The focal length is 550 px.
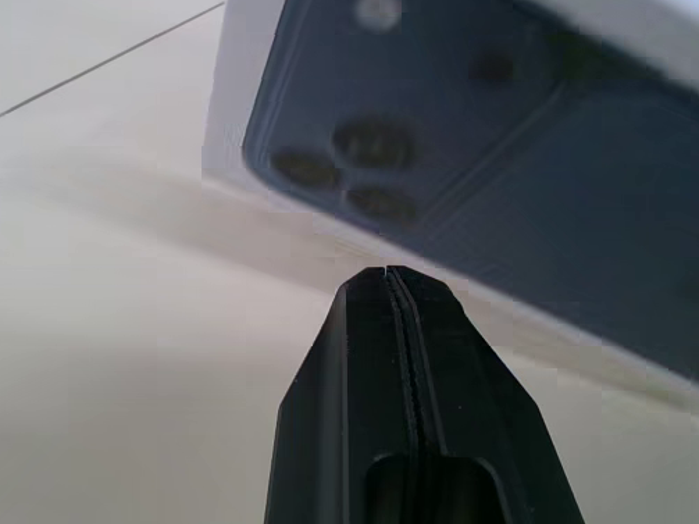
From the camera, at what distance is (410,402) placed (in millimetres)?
63

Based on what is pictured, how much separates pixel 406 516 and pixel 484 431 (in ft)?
0.04

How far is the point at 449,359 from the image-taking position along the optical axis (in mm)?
69

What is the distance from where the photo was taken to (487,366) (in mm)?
69

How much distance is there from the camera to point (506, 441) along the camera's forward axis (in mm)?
61

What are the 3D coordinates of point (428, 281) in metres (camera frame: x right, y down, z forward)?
(0.012, 0.003, 0.084)

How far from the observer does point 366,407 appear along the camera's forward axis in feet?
0.20

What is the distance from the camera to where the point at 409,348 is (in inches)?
2.76

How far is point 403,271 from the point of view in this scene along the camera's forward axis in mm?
89

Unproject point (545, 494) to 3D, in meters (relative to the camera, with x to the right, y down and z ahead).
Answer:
(0.020, 0.024, 0.058)

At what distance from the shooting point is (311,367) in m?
0.07

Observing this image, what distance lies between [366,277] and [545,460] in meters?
0.04

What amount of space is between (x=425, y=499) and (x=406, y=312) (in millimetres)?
24

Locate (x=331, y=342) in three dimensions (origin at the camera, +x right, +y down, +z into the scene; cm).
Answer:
(-0.3, 1.1, 7.6)

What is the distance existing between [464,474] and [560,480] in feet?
0.03

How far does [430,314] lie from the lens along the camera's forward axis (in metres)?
0.07
